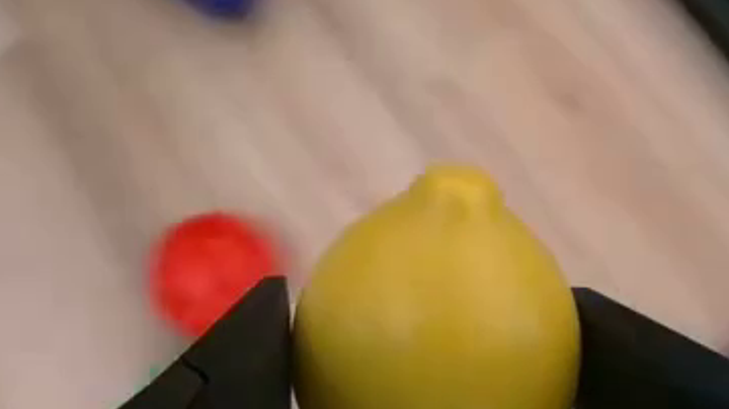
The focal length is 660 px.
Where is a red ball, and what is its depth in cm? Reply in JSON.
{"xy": [211, 256], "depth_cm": 27.0}
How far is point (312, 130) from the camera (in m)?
0.31
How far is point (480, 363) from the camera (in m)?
0.08
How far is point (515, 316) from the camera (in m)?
0.09
